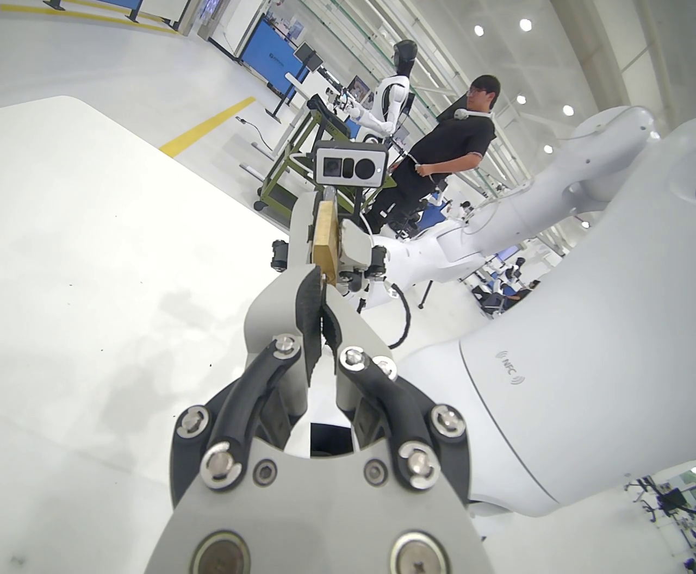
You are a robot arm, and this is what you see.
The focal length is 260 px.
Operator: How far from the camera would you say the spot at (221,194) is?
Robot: The depth is 589mm.
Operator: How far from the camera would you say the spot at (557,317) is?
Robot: The depth is 257mm.
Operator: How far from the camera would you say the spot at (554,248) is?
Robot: The depth is 4759mm.
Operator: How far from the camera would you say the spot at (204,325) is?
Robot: The depth is 354mm.
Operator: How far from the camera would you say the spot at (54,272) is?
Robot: The depth is 264mm.
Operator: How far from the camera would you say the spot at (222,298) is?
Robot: The depth is 405mm.
